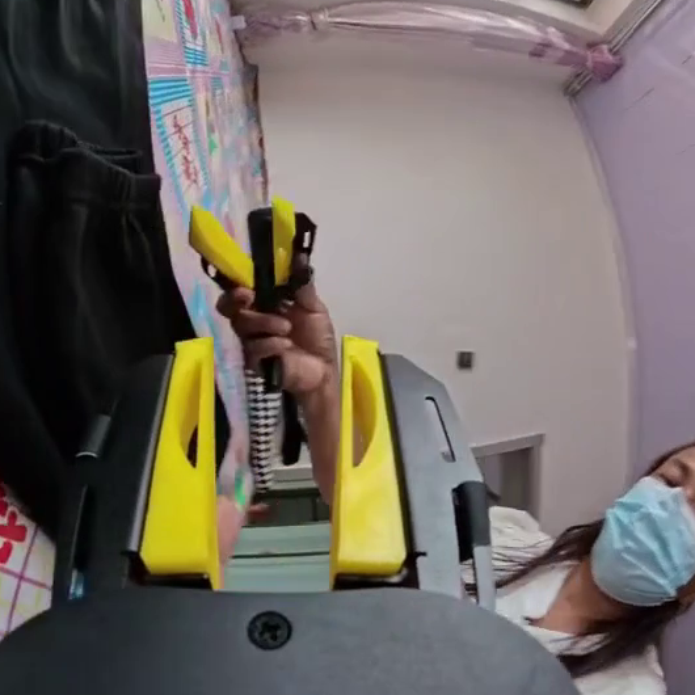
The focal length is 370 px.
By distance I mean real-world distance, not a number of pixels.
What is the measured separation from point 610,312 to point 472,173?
3.592 feet

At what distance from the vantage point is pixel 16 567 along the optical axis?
0.314 feet

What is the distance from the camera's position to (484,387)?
5.700 feet

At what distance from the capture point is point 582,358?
1.817 meters

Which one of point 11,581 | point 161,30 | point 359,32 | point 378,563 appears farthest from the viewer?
point 359,32

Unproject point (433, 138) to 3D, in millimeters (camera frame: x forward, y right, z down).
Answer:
(1715, 472, -1059)

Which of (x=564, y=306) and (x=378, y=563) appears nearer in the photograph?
(x=378, y=563)

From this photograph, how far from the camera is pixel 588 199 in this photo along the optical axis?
6.004 ft

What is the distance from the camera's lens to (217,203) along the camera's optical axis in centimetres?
66.9

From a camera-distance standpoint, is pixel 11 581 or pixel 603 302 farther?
pixel 603 302

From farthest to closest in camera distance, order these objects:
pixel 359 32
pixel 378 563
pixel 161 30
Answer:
1. pixel 359 32
2. pixel 161 30
3. pixel 378 563

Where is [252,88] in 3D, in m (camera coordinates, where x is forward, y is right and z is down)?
(1.598, -0.442, -1.352)

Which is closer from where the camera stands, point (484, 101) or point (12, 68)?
point (12, 68)

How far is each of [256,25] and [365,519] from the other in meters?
1.905

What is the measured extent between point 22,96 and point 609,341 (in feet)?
7.860

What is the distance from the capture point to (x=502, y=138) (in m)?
1.759

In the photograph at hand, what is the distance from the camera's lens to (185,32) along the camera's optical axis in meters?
0.447

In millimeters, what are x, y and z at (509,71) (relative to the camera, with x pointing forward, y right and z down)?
(1723, 1017, -1584)

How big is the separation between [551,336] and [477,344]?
43.9 centimetres

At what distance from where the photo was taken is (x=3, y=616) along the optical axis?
78 millimetres

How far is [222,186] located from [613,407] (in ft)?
7.410

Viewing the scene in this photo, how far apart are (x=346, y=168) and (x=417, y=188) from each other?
0.356m

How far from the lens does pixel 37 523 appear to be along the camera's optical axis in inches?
4.57
